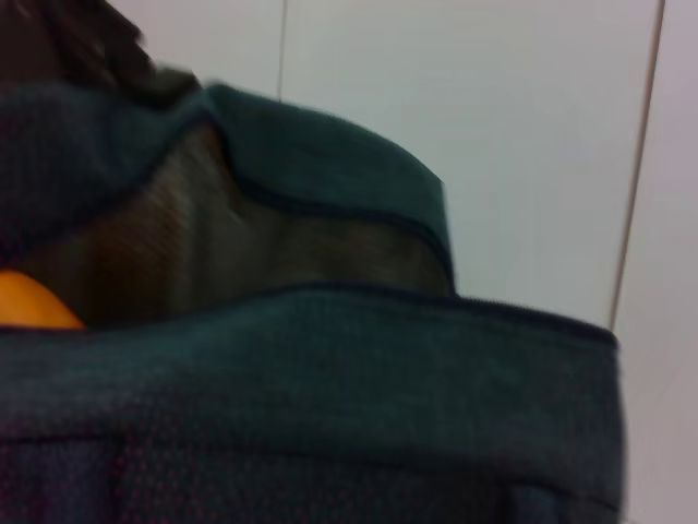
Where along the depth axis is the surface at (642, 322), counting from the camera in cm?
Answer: Approximately 38.9 cm
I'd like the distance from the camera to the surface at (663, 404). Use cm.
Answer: Approximately 38.3 cm
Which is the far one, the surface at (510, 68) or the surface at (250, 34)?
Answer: The surface at (250, 34)
